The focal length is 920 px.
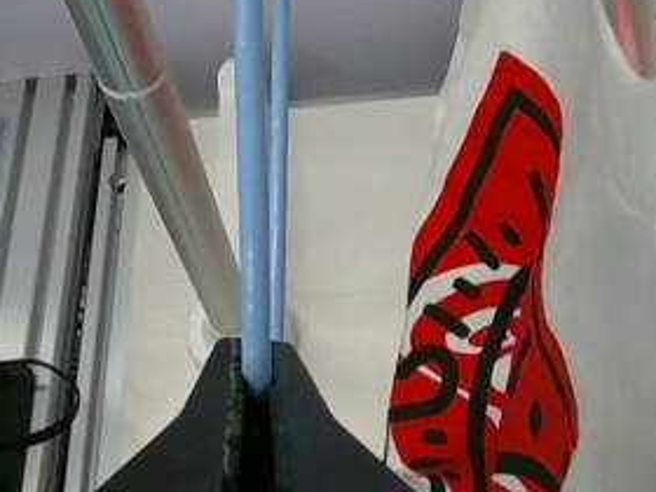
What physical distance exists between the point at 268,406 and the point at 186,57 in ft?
1.72

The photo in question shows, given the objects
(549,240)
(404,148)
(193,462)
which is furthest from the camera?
(404,148)

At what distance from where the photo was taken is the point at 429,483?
1.345 feet

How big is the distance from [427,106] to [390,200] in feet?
0.23

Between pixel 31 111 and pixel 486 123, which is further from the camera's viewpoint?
pixel 31 111

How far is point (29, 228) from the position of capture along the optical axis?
22.58 inches

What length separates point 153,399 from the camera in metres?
0.51

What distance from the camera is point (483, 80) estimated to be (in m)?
0.37

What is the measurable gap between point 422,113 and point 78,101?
234 millimetres

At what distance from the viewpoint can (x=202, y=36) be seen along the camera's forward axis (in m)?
0.59

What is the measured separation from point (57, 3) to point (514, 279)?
1.163ft

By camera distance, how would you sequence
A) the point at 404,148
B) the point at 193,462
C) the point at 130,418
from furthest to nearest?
the point at 404,148, the point at 130,418, the point at 193,462

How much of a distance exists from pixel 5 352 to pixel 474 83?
1.065 feet

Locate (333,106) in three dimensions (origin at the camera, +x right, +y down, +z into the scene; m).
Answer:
(0.003, -0.089, 0.587)

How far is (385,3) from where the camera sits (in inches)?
22.16

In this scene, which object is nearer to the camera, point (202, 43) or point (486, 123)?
point (486, 123)

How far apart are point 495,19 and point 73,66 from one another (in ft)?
1.18

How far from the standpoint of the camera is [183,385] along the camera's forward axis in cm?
51.2

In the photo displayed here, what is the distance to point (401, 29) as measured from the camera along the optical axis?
584 mm

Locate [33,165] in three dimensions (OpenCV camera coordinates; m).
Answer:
(-0.195, -0.054, 0.596)

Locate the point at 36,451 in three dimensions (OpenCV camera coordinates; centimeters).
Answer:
(-16.3, 11.5, 50.3)

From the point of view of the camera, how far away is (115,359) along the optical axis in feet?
1.74

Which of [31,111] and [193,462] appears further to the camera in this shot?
[31,111]
